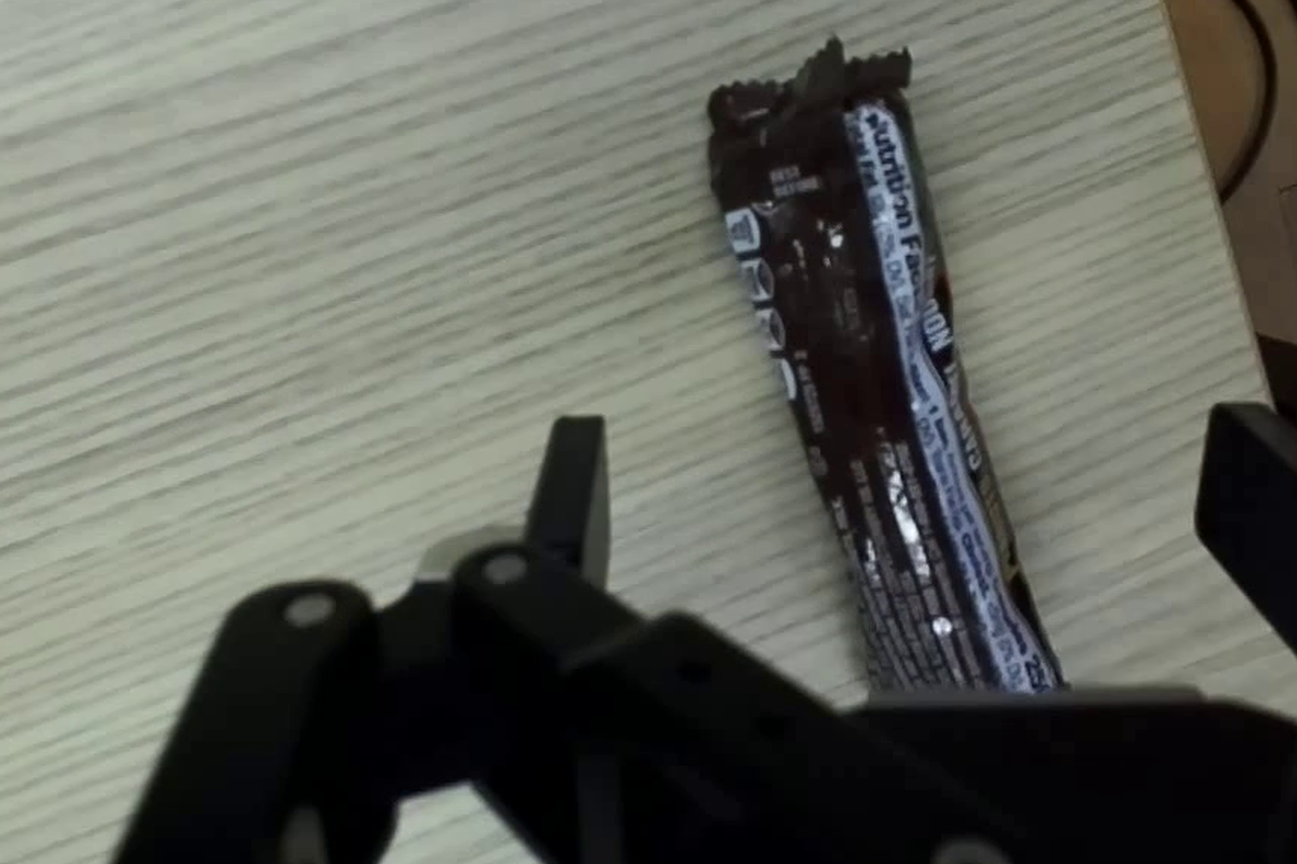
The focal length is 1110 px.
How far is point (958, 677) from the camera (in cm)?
18.6
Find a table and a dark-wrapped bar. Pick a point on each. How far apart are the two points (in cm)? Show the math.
Table: at (247, 177), depth ≈ 18.7 cm
Dark-wrapped bar: at (880, 403), depth ≈ 17.8 cm
Gap in the image plane ≈ 11.1 cm
Depth gap = 18.7 - 17.8 = 0.9 cm
Total distance = sqrt(gap in the image plane^2 + depth gap^2) = sqrt(11.1^2 + 0.9^2) = 11.1 cm
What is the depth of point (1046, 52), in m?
0.20
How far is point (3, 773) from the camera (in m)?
0.20
